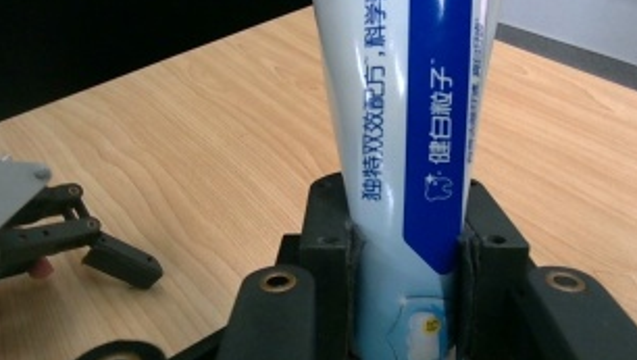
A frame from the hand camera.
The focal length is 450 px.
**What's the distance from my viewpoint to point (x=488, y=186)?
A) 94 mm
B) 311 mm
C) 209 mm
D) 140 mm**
B)

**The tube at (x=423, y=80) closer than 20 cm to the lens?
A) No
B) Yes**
B)

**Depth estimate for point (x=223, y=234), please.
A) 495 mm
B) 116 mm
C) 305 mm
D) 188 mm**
C)

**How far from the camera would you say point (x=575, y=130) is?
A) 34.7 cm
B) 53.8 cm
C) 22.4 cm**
A)

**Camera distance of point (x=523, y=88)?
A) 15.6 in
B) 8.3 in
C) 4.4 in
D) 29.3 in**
A)

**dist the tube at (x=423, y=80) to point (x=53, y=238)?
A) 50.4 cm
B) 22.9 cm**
B)

